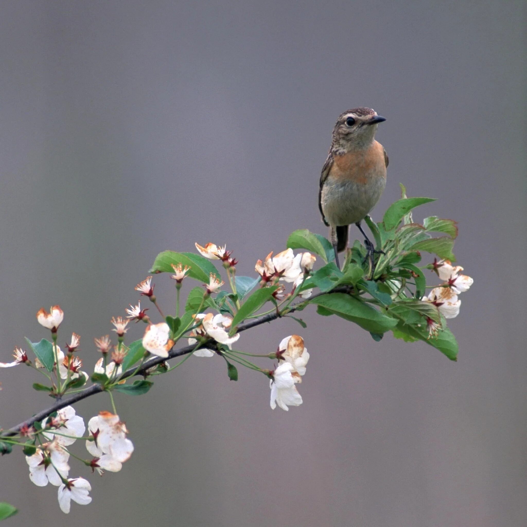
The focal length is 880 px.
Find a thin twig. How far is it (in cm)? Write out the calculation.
Position in the image: (150, 365)
Edges: (0, 436), (348, 286)
Apparent size = √((348 - 0)² + (436 - 286)²) = 379 px
True size ≈ 25.4 cm
Depth = focal length × true size / apparent size = 880 × 25.4 / 379 = 59.0 cm
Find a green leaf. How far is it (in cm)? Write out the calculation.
Position in the image: (356, 312)
Edges: (313, 298), (392, 326)
Apparent size = √((392 - 313)² + (326 - 298)²) = 84 px
True size ≈ 6.2 cm
Depth = focal length × true size / apparent size = 880 × 6.2 / 84 = 65.0 cm
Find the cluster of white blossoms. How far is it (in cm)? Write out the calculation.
Position in the image: (58, 454)
Edges: (33, 482), (123, 423)
Apparent size = √((123 - 33)² + (482 - 423)²) = 108 px
True size ≈ 7.2 cm
Depth = focal length × true size / apparent size = 880 × 7.2 / 108 = 58.7 cm
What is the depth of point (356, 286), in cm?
65.9
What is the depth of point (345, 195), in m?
0.964
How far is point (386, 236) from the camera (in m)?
0.695
